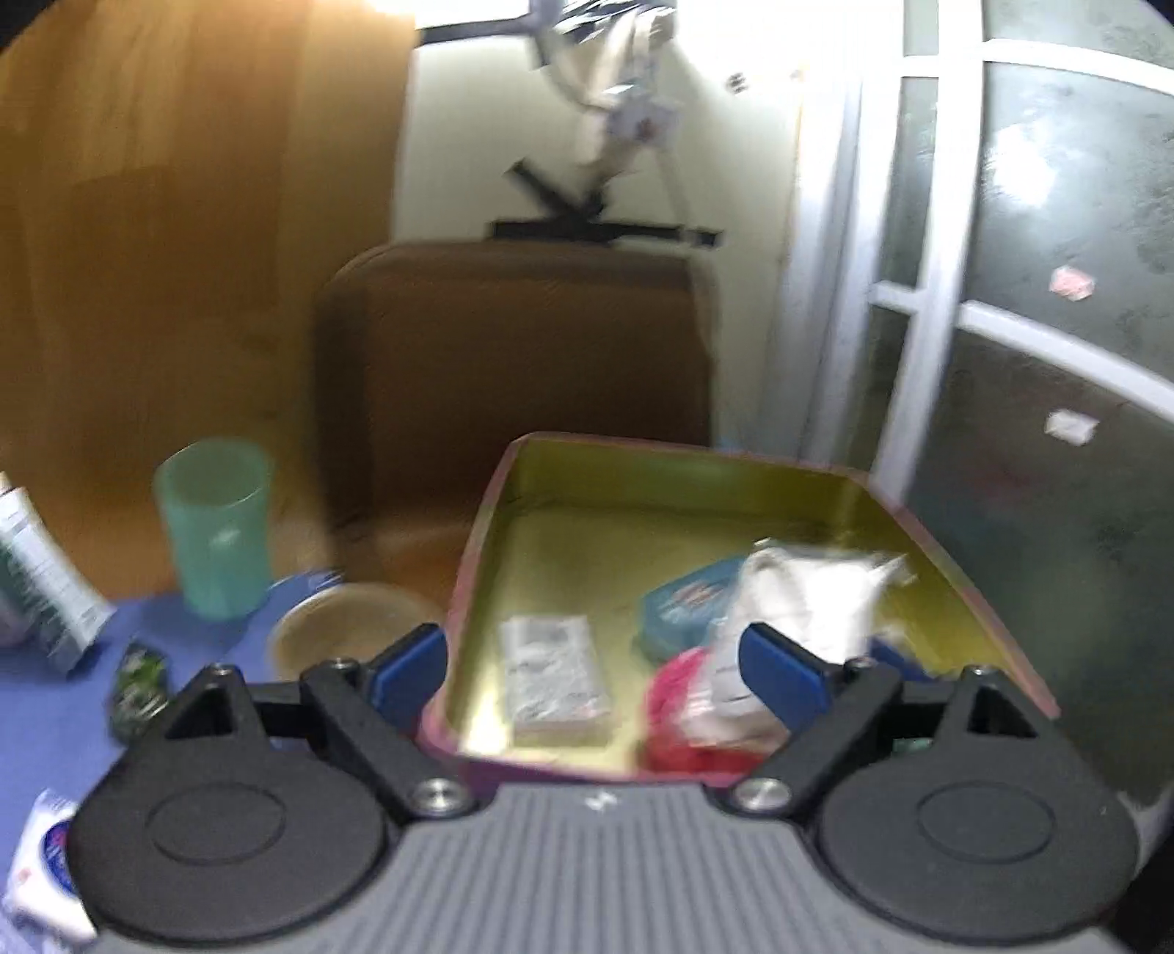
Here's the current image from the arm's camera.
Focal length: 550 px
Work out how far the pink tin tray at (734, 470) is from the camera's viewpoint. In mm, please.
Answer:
453mm.
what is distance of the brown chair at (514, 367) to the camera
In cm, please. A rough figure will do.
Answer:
42cm.
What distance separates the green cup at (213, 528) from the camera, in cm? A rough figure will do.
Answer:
26cm.
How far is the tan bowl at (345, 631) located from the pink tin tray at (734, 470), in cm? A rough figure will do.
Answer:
33cm.
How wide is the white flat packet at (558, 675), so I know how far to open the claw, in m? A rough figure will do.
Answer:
0.05m.
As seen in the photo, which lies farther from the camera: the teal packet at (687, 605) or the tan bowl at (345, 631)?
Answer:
The teal packet.
